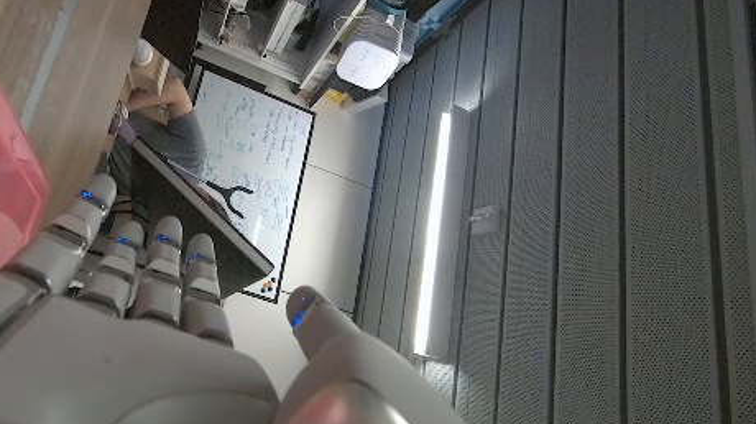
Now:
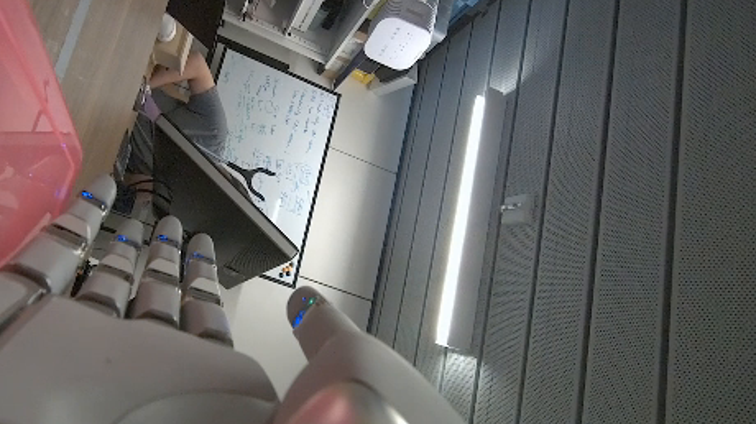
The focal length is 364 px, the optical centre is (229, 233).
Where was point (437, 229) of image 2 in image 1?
[412, 241]
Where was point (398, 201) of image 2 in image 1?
[374, 214]
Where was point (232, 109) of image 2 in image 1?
[211, 129]
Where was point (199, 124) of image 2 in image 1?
[178, 146]
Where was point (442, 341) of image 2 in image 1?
[421, 350]
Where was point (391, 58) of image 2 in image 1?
[362, 78]
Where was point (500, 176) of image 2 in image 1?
[468, 189]
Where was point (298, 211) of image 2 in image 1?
[278, 226]
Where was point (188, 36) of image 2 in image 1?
[164, 61]
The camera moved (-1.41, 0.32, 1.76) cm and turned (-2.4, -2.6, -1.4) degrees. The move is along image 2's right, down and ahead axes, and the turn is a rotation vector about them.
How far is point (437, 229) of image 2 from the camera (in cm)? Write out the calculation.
In image 1: (412, 241)
Lens distortion: small
With the camera's turn undone = (412, 241) rotated by (2.4, 2.6, 1.4) degrees = (433, 231)
Parallax in x = 433 - 437 = -4 px, too small to triangulate
Depth: about 208.0 cm
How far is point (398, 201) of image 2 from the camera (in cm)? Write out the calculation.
In image 1: (374, 214)
Lens distortion: small
With the camera's turn undone = (374, 214) rotated by (2.4, 2.6, 1.4) degrees = (395, 202)
Parallax in x = 395 - 398 = -3 px, too small to triangulate
Depth: about 249.7 cm
